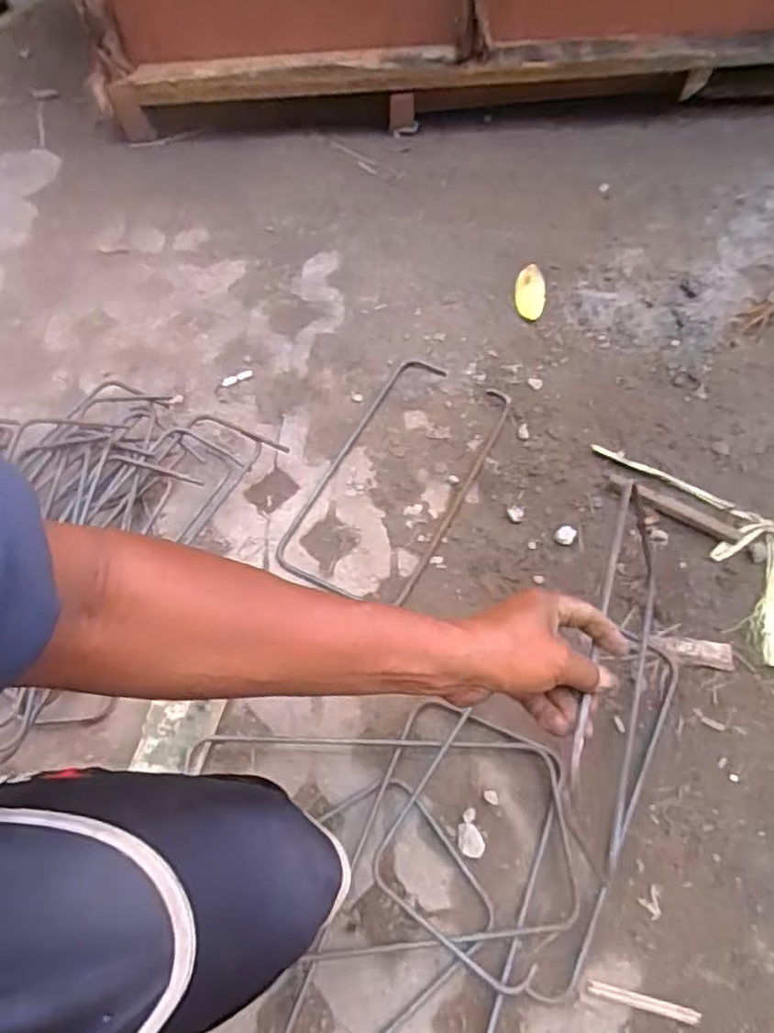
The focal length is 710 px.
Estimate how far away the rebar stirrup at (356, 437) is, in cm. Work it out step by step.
Edges: (445, 372), (316, 588)
Real size ≈ 31.4 cm
Size in pixels = √((445 − 316)² + (588 − 372)²) = 252 px
Distance from the camera = focal length × real size / size in pixels = 710 × 31.4 / 252 = 88.5 cm
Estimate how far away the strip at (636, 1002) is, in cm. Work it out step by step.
Edges: (585, 986), (701, 1020)
Real size ≈ 9.9 cm
Size in pixels = √((701 − 585)² + (1020 − 986)²) = 121 px
Distance from the camera = focal length × real size / size in pixels = 710 × 9.9 / 121 = 58.1 cm
